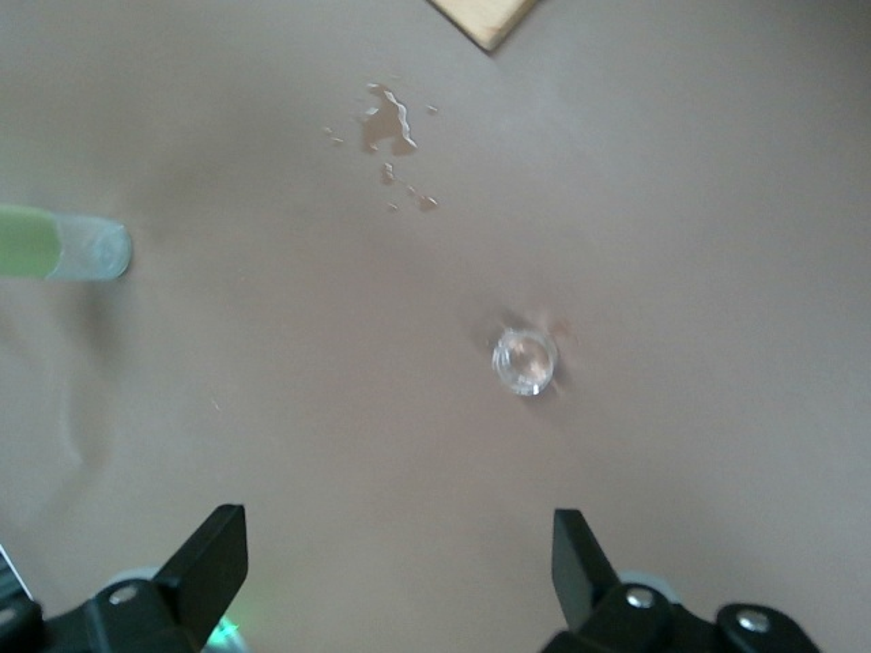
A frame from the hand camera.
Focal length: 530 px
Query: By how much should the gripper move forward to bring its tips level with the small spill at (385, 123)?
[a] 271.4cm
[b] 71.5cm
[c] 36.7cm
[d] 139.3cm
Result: [c]
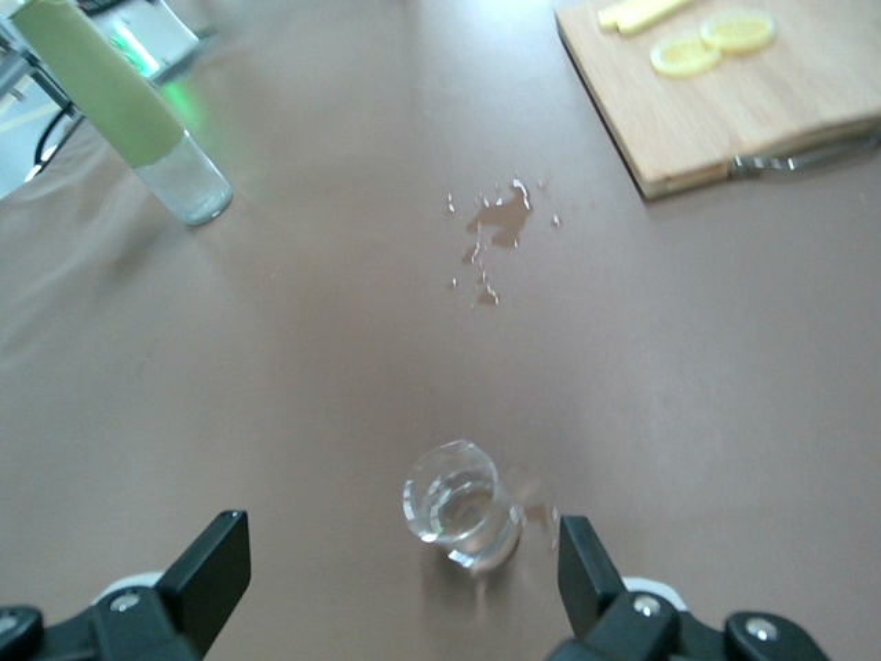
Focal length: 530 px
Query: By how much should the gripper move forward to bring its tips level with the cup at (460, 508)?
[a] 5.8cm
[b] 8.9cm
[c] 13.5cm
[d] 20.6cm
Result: [c]
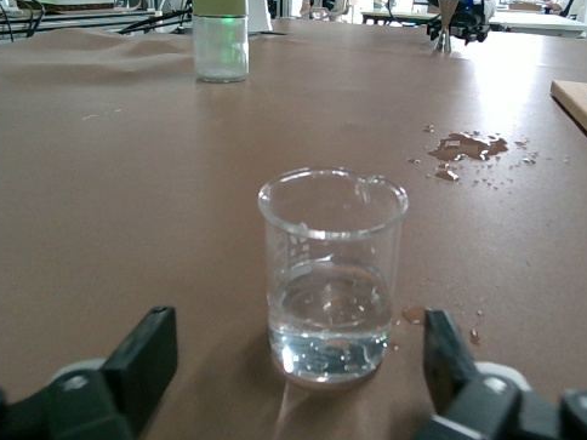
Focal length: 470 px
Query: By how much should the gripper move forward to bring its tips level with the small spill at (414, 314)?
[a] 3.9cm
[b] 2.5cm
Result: [b]
